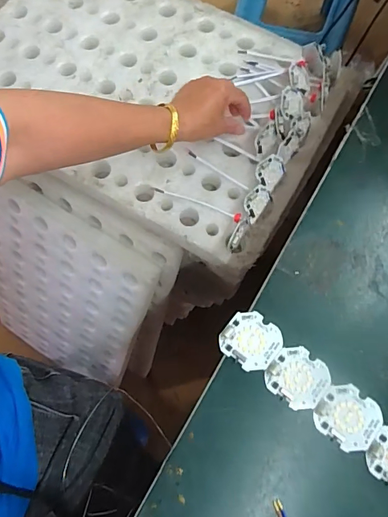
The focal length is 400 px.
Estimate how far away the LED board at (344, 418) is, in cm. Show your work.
Edges: (322, 397), (374, 437)
Actual size: about 5.3 cm
Size in the image = sqrt((374 - 322)^2 + (437 - 397)^2) = 66 px
Distance = focal length * actual size / size in the image = 400 * 5.3 / 66 = 32.1 cm
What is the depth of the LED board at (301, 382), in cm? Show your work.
Edges: (273, 359), (322, 397)
Actual size: about 5.2 cm
Size in the image = sqrt((322 - 273)^2 + (397 - 359)^2) = 62 px
Distance = focal length * actual size / size in the image = 400 * 5.2 / 62 = 33.5 cm
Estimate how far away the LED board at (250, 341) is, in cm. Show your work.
Edges: (228, 323), (274, 359)
Actual size: about 5.1 cm
Size in the image = sqrt((274 - 228)^2 + (359 - 323)^2) = 58 px
Distance = focal length * actual size / size in the image = 400 * 5.1 / 58 = 35.2 cm
